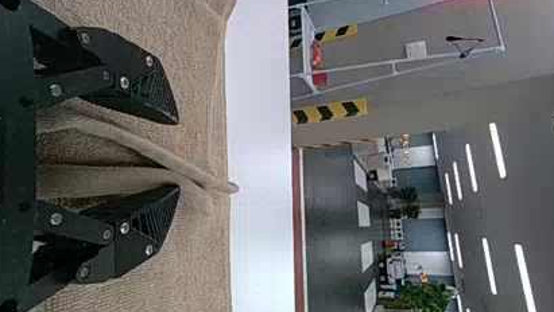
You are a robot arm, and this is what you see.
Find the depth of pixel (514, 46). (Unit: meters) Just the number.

1.726

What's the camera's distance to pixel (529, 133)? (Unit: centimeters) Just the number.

404.8

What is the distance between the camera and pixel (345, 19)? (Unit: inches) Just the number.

88.3

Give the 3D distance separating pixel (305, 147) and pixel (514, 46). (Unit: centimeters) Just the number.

188.5

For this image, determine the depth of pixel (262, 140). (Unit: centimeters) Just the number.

40.4

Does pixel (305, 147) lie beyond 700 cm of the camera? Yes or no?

no

